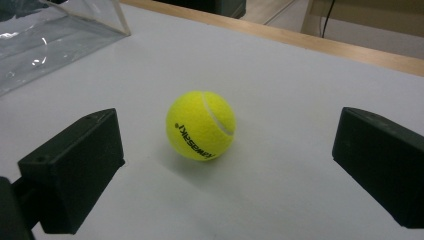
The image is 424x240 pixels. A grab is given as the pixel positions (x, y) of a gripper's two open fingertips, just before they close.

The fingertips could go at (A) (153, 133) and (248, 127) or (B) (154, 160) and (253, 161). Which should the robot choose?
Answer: A

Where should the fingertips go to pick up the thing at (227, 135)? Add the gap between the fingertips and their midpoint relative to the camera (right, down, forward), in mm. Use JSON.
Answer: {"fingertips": [[156, 134], [245, 126]], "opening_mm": 84, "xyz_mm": [-10, 10, 205]}

